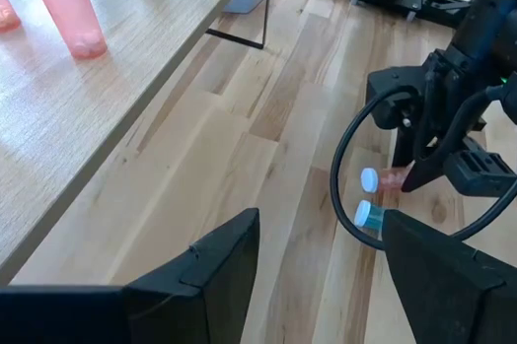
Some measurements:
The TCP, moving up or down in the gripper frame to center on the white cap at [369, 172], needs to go 2.6 inches down.
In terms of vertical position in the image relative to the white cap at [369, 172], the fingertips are further down.
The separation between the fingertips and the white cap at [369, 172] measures 9.7 inches.
